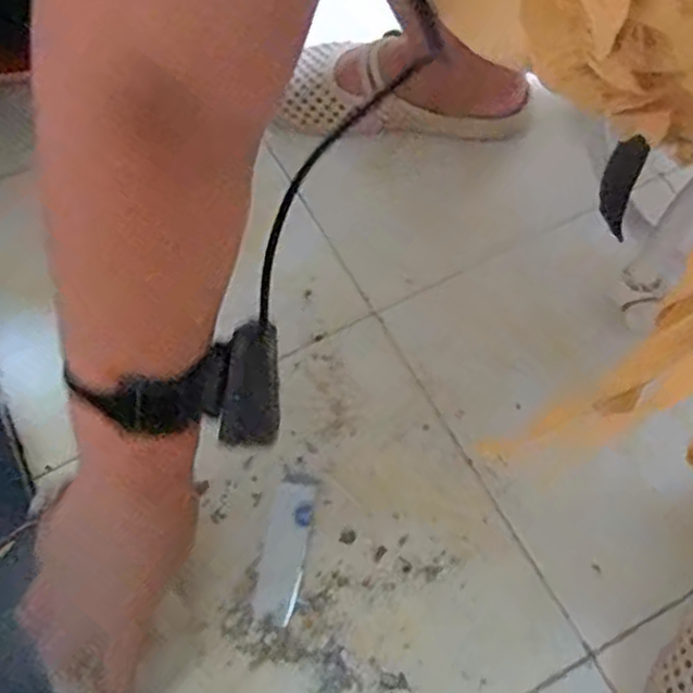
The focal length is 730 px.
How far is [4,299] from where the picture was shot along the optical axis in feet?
2.037

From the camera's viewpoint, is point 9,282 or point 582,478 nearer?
point 582,478

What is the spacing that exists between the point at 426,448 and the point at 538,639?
0.502 ft

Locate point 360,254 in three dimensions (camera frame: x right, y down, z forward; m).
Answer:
(0.012, -0.079, 0.625)

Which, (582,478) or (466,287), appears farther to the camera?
(466,287)

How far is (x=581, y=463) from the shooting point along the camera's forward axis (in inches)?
21.14

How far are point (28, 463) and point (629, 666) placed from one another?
45.5 cm

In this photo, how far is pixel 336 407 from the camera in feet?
1.879

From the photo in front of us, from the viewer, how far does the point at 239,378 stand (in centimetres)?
41.1

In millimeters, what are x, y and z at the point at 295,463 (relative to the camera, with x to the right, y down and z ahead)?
(-38, 88, 551)

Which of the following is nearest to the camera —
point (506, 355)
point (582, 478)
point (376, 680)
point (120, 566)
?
point (120, 566)

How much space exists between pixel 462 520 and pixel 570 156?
13.06 inches

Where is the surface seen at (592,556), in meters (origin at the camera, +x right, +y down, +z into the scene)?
(0.175, 0.149, 0.517)

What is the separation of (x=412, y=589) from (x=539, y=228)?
319 mm

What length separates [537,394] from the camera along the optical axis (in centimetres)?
56.7

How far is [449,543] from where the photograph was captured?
20.57 inches

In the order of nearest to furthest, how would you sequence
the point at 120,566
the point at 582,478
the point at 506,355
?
the point at 120,566 → the point at 582,478 → the point at 506,355

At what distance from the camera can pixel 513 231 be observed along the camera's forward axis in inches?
24.77

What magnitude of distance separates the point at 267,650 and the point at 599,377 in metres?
0.317

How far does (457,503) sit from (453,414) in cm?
7.1

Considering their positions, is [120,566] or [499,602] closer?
[120,566]

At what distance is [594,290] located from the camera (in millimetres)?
597

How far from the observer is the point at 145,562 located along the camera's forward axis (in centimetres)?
44.1
